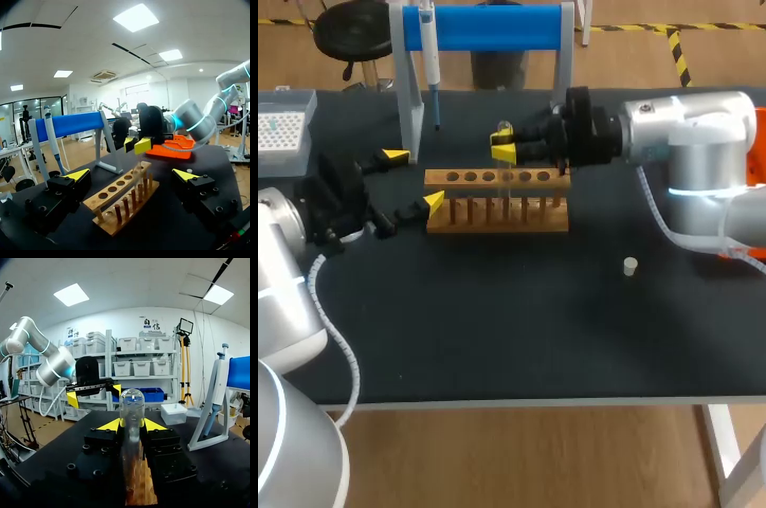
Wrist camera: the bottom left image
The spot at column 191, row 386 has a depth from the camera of 2.12 meters.
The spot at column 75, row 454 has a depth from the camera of 0.26 meters.
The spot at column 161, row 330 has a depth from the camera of 2.15 meters.
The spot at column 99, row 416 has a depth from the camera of 0.61 meters.
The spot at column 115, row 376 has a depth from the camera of 1.89 meters.
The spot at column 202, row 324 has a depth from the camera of 1.96 meters.
